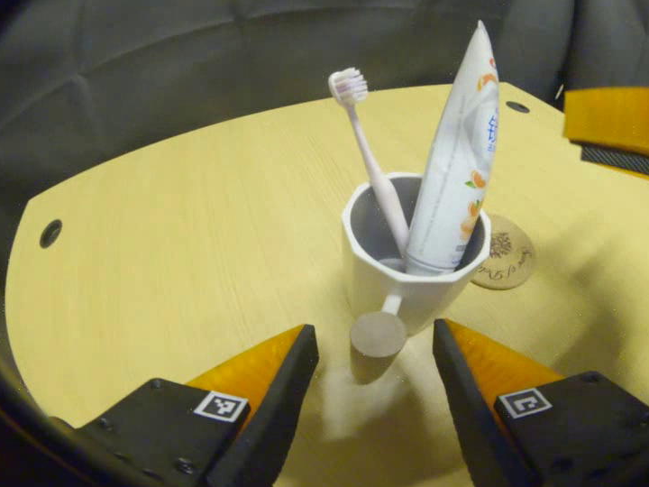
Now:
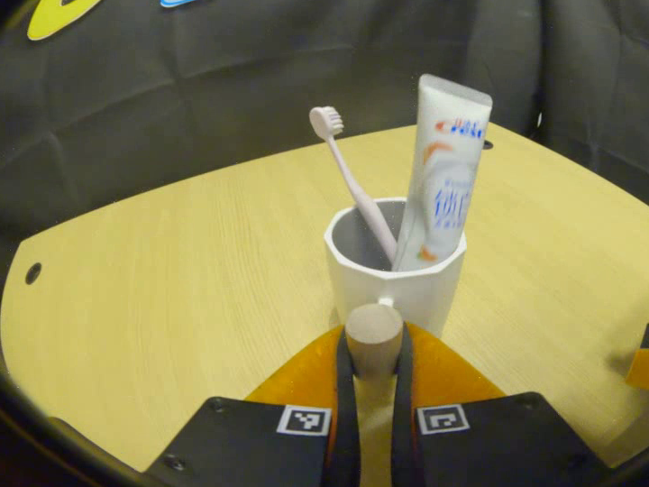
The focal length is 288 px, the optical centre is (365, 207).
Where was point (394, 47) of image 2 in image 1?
[450, 10]
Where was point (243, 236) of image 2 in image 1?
[320, 197]
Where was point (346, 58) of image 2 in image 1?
[404, 14]
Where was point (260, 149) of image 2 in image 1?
[305, 100]
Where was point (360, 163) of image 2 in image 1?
[423, 124]
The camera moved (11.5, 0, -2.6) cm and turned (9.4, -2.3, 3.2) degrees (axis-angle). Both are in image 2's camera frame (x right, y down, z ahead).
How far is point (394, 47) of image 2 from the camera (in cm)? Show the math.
Same point in image 1: (450, 10)
Lens distortion: too large to triangulate
Estimated depth ≈ 56.9 cm
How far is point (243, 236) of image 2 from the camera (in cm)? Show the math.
Same point in image 1: (320, 197)
Lens distortion: too large to triangulate
Estimated depth ≈ 33.2 cm
